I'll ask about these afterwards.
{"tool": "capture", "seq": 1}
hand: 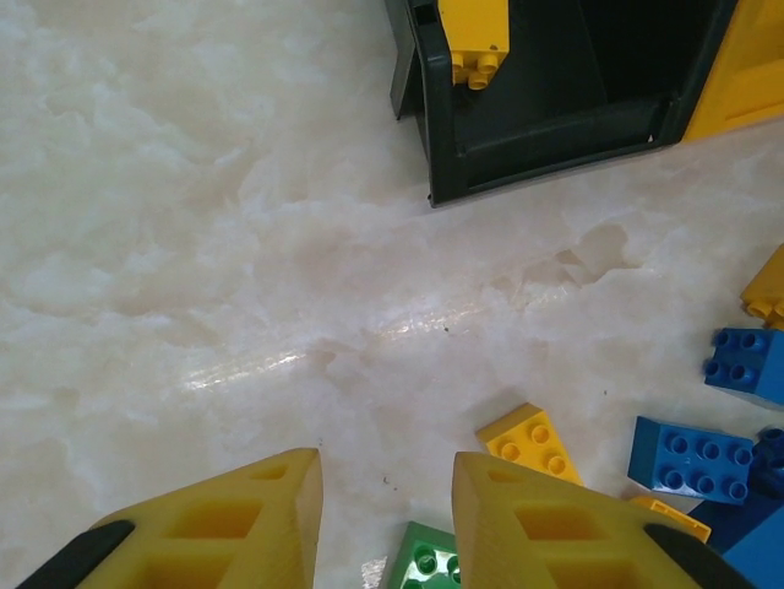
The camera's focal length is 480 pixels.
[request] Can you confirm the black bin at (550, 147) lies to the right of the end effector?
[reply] Yes.
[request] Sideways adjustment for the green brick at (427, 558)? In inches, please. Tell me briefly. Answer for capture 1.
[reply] Best guess: 0.7 inches right.
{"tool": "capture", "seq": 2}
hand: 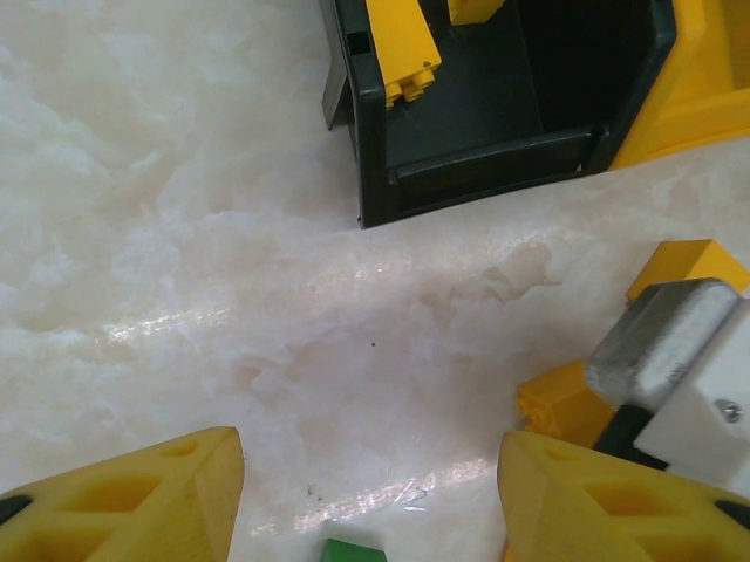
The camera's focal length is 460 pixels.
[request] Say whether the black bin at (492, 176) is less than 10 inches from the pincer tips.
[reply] Yes.
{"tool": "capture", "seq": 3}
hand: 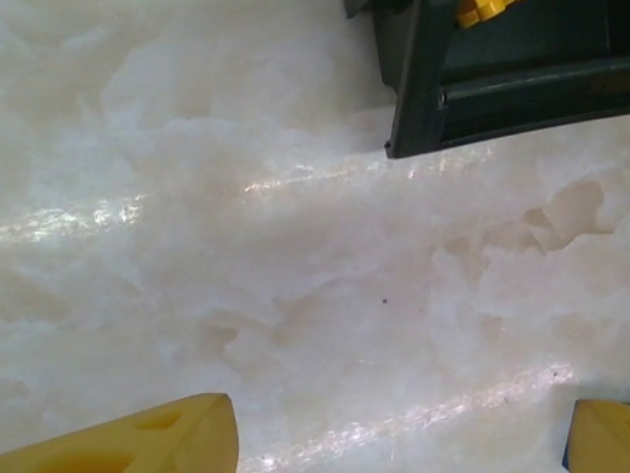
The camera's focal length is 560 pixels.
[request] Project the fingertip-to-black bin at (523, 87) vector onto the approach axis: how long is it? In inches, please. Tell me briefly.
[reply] 4.3 inches along the approach axis.
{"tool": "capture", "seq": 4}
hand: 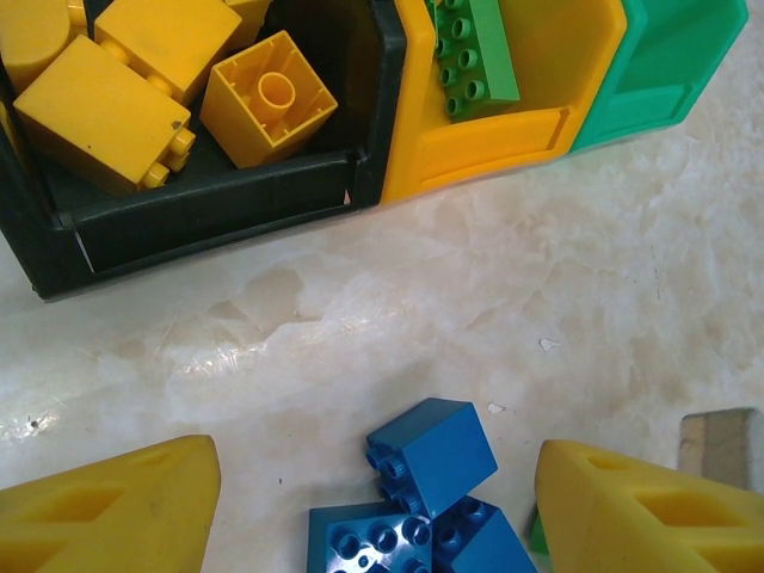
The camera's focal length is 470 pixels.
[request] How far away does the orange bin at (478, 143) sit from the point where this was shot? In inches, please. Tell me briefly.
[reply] Around 8.1 inches.
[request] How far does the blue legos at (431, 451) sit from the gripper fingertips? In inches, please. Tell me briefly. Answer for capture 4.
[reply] About 3.9 inches.
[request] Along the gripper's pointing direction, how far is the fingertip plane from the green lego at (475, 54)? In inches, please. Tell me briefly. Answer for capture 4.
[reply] About 7.2 inches along the axis.
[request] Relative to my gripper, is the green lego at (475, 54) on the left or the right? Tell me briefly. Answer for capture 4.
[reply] Pretty sure it's right.
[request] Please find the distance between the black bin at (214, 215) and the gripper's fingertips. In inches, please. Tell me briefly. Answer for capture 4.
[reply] 3.9 inches.
